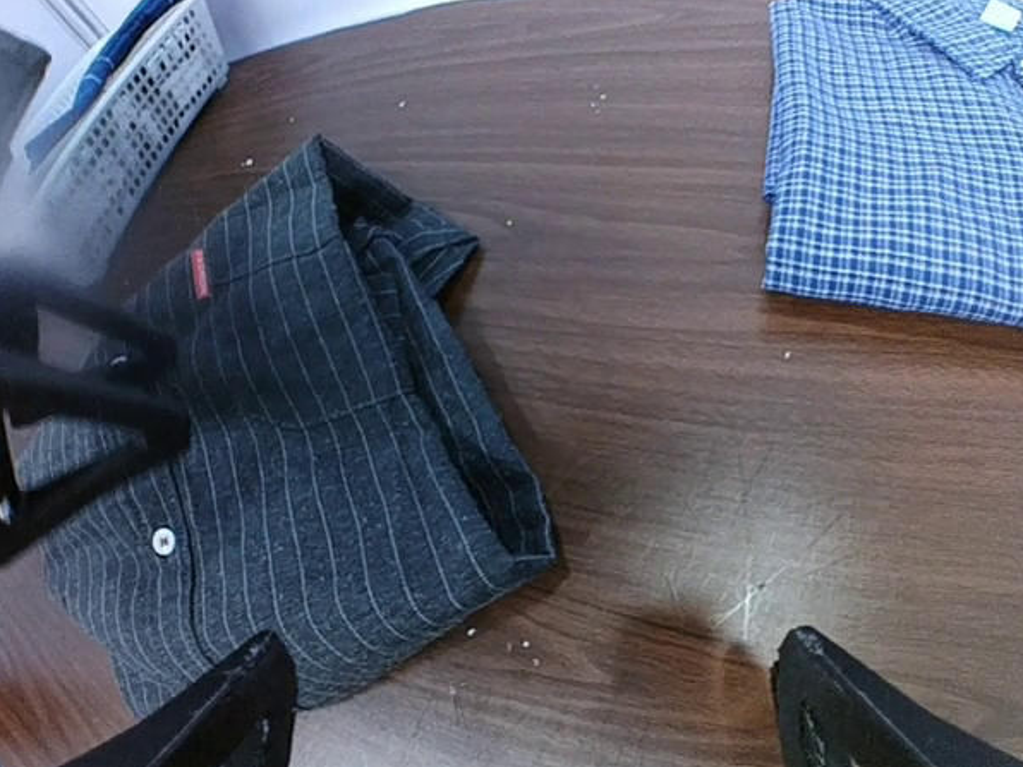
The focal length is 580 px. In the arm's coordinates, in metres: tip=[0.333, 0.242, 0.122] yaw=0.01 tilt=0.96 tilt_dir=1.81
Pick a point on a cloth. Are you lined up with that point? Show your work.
Cloth: pixel (352, 503)
Where the gripper would land if lowered straight down: (634, 663)
Error right in the picture ≈ -0.087 m
Error up in the picture ≈ 0.056 m
Picture right, in the arm's axes = (cos(yaw), sin(yaw)) = (cos(0.01), sin(0.01)) = (1.000, 0.010)
Picture up, in the arm's axes = (-sin(yaw), cos(yaw)) = (-0.010, 1.000)
Move = error right × picture right + error up × picture up = -0.087 × (1.000, 0.010) + 0.056 × (-0.010, 1.000) = (-0.088, 0.055) m
Goal = tip + move = (0.333, 0.242) + (-0.088, 0.055) = (0.245, 0.297) m
Length of the move = √((-0.088)² + 0.055²) = 0.104 m
Lined up (within 0.02 m)? 0.104 ≥ 0.02, so no
